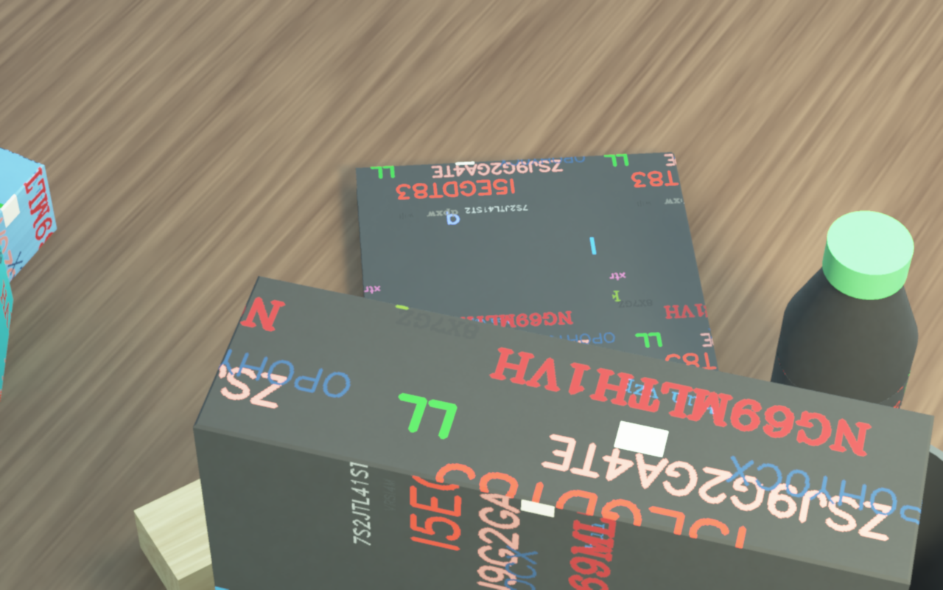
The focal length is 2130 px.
Query: Straight-line distance, the surface at x=832, y=293 to the surface at x=857, y=414?
Result: Around 9.0 inches.
Query: What distance separates the surface at x=423, y=547 from the surface at x=810, y=58?
Result: Around 21.7 inches.
Query: I want to know how far the surface at x=723, y=568 is from the camera.
Result: Around 20.2 inches.
